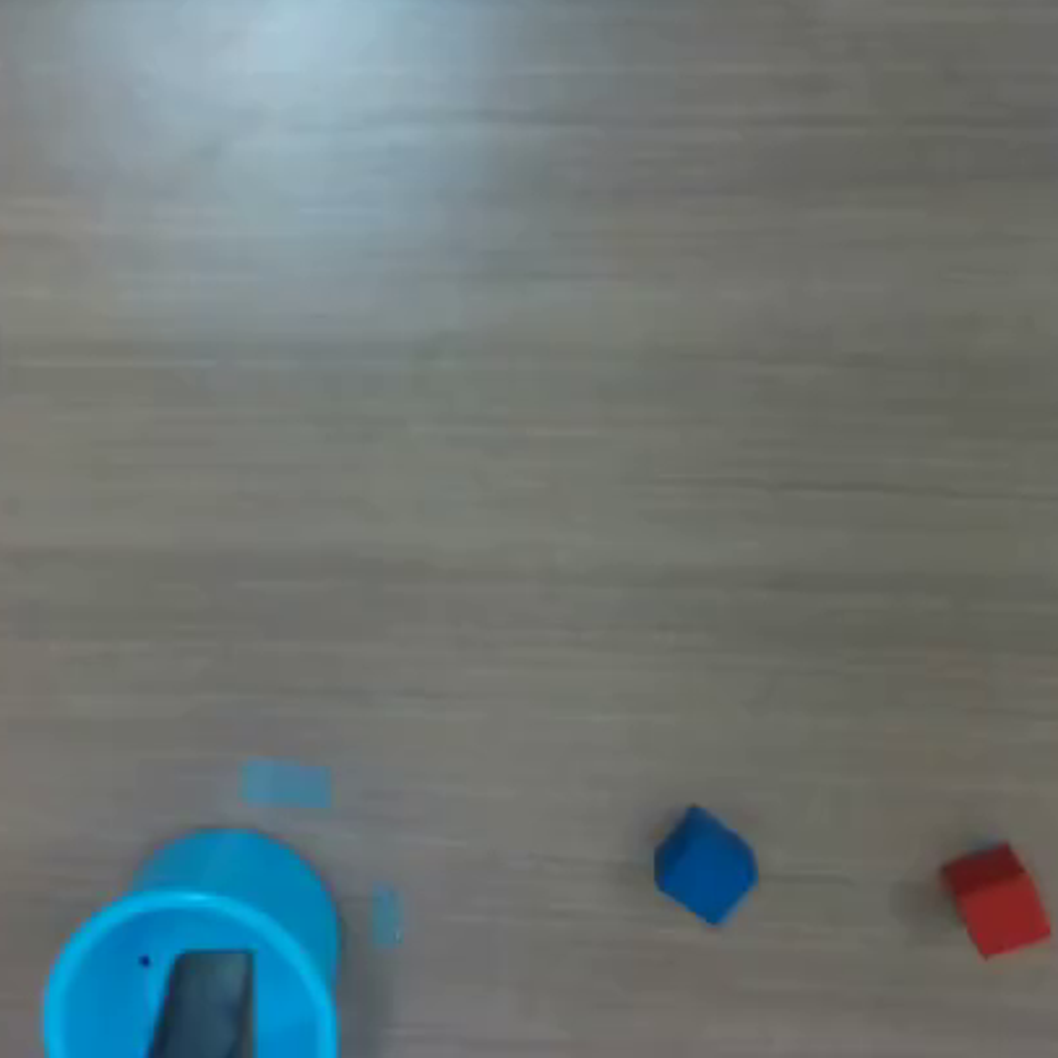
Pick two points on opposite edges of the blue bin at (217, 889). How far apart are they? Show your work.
Actual size ≈ 9.3 cm
Edge pixels: (69, 943), (337, 943)
Size in pixels = 337 - 69 = 268 px
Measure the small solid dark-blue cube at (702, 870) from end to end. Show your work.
Actual size ≈ 3.2 cm
Edge pixels: (678, 901), (733, 831)
Size in pixels = √((733 - 678)² + (901 - 831)²) = 89 px
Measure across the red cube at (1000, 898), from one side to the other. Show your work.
Actual size ≈ 2.6 cm
Edge pixels: (962, 918), (1032, 883)
Size in pixels = √((1032 - 962)² + (918 - 883)²) = 78 px
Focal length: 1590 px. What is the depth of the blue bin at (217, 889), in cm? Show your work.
Depth = focal length · actual size / size in pixels = 1590 · 9.3 / 268 = 55.2 cm
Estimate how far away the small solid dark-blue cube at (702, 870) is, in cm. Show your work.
Depth = focal length · actual size / size in pixels = 1590 · 3.2 / 89 = 57.2 cm
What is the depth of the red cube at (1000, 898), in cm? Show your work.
Depth = focal length · actual size / size in pixels = 1590 · 2.6 / 78 = 53.0 cm
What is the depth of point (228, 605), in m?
0.586
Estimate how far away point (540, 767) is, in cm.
58.4
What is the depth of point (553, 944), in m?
0.595
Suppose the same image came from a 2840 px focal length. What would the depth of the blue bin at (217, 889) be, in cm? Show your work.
Depth = focal length · actual size / size in pixels = 2840 · 9.3 / 268 = 98.6 cm
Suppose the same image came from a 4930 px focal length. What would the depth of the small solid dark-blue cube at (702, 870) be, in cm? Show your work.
Depth = focal length · actual size / size in pixels = 4930 · 3.2 / 89 = 177.3 cm
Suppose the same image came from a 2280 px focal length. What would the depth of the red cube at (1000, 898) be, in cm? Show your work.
Depth = focal length · actual size / size in pixels = 2280 · 2.6 / 78 = 76.0 cm
